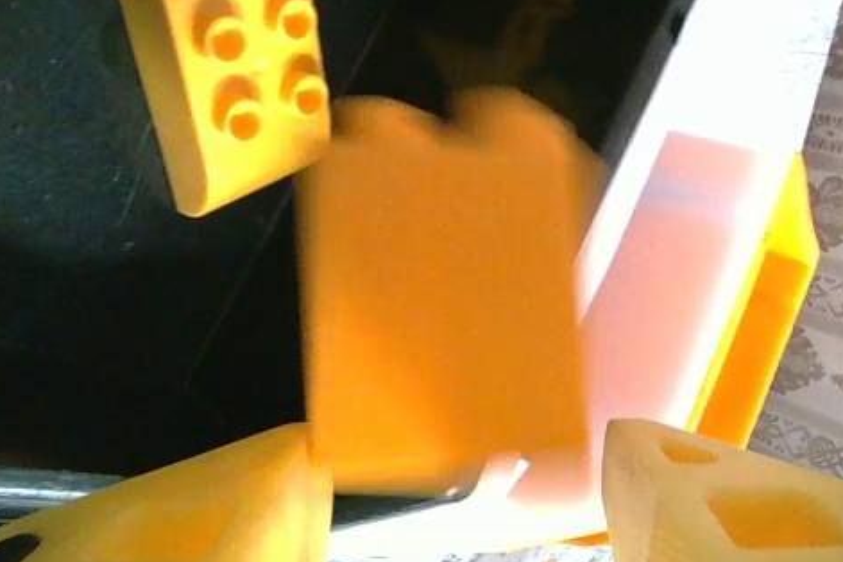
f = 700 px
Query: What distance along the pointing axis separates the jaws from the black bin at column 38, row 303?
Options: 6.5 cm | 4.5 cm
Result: 4.5 cm
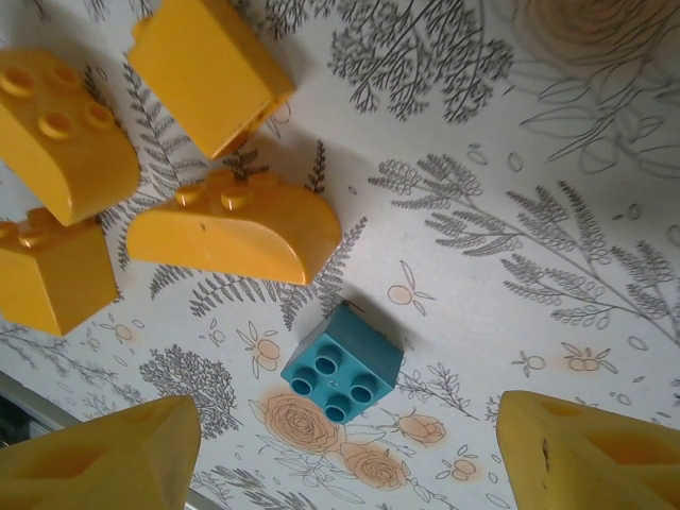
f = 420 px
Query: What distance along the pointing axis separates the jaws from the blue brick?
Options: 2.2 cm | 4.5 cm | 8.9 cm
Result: 4.5 cm
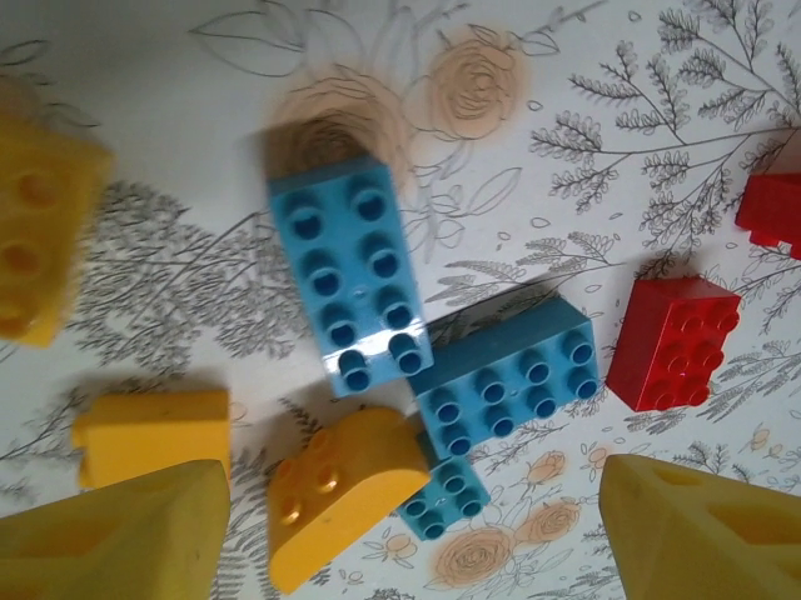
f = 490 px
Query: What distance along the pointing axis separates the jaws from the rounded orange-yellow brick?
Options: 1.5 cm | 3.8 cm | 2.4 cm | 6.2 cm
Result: 3.8 cm
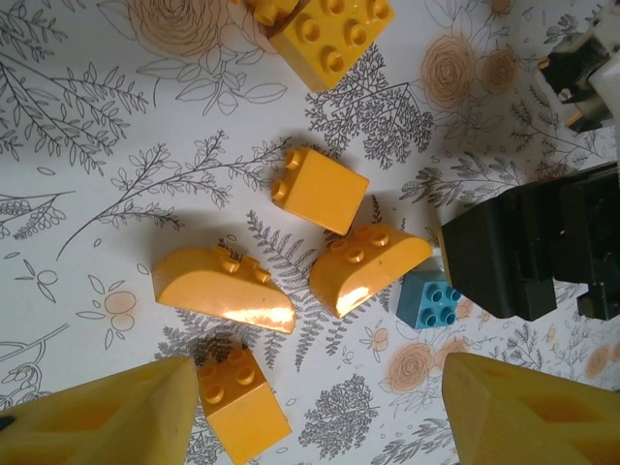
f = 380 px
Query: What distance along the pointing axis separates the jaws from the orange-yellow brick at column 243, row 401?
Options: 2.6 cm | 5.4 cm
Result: 5.4 cm
